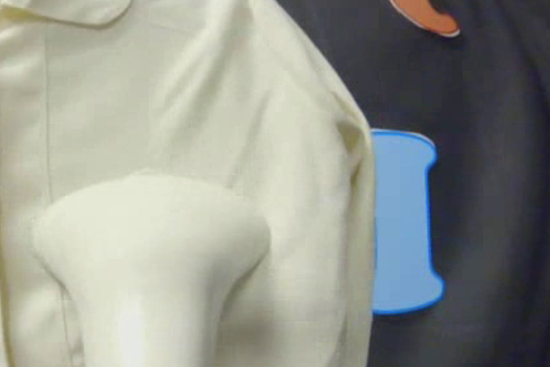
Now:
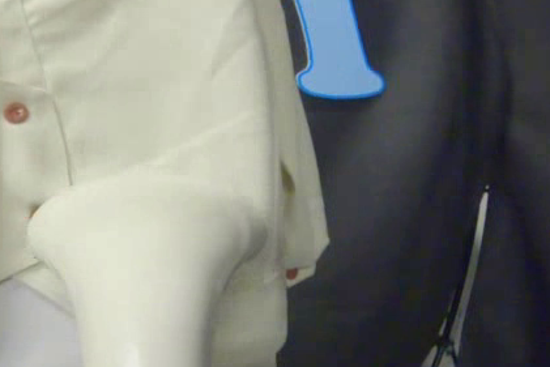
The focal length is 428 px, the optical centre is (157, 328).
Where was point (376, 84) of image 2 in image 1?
[436, 289]
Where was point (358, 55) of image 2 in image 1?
[424, 253]
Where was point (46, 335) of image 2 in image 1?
out of view
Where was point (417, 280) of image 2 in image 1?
out of view
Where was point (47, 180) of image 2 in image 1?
out of view
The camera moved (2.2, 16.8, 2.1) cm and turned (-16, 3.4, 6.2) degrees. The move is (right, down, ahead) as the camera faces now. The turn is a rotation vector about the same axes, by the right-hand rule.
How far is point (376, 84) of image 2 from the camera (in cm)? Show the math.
Match in image 1: (436, 289)
Lens distortion: too large to triangulate
Estimated depth ≈ 46.2 cm
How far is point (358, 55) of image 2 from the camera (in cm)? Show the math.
Match in image 1: (424, 253)
Lens distortion: too large to triangulate
Estimated depth ≈ 43.9 cm
